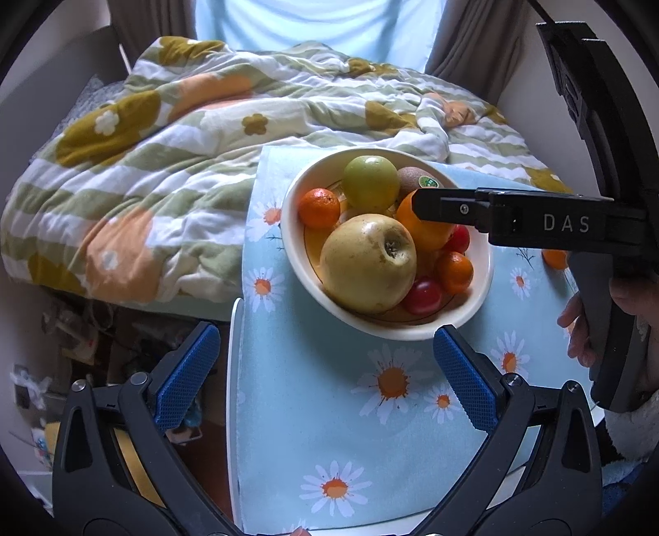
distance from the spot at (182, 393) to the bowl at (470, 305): 203 mm.
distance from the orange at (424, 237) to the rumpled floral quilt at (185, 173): 536 mm.
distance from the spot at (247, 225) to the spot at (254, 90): 646 mm.
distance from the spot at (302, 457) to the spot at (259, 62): 870 mm.
